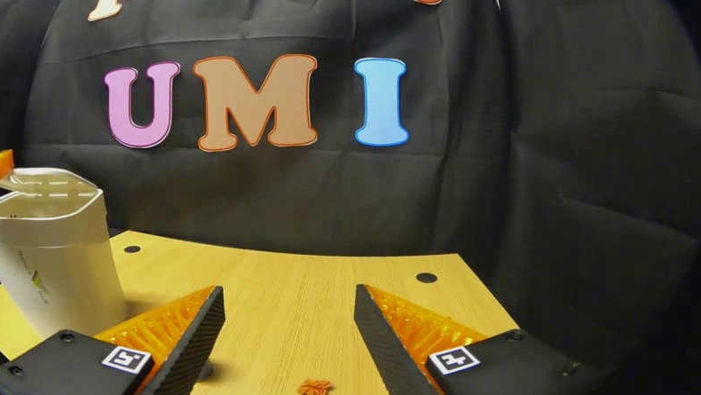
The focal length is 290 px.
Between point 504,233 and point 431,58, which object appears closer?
point 431,58

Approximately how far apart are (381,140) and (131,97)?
0.81m

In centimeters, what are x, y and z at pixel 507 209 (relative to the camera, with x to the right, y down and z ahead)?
(61.2, 5.5, 101.2)

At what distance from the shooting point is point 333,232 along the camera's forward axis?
0.92 meters

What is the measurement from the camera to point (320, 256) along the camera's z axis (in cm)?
86.0

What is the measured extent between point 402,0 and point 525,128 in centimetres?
68.1

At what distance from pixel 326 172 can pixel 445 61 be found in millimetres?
608

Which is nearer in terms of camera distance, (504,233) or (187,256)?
(187,256)

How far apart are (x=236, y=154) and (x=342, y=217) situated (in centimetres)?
39.4

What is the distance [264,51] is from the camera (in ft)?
2.48

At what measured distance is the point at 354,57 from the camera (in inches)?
32.61

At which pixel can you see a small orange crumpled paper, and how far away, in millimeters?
(314, 389), 337 millimeters

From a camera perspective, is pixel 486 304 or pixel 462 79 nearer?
pixel 486 304

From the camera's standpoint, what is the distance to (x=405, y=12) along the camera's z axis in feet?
2.76

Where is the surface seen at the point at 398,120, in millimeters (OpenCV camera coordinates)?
(161, -272, 889)

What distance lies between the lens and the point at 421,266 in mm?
814

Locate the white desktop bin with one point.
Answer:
[50, 263]

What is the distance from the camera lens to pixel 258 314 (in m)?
0.53

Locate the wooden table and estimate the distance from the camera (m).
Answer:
(276, 280), 0.683 m

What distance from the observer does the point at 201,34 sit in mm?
686
